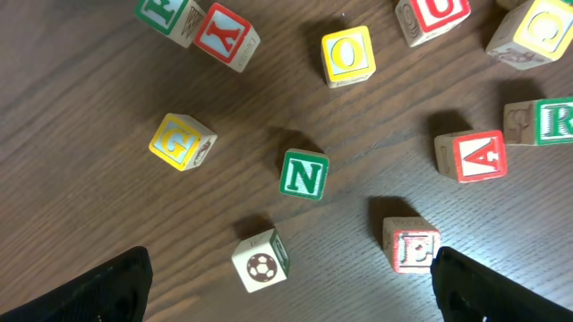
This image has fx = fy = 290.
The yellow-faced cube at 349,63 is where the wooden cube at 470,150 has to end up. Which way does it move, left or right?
Left
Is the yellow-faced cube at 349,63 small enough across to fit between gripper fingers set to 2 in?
Yes
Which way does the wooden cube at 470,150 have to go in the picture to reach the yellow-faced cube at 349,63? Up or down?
Up
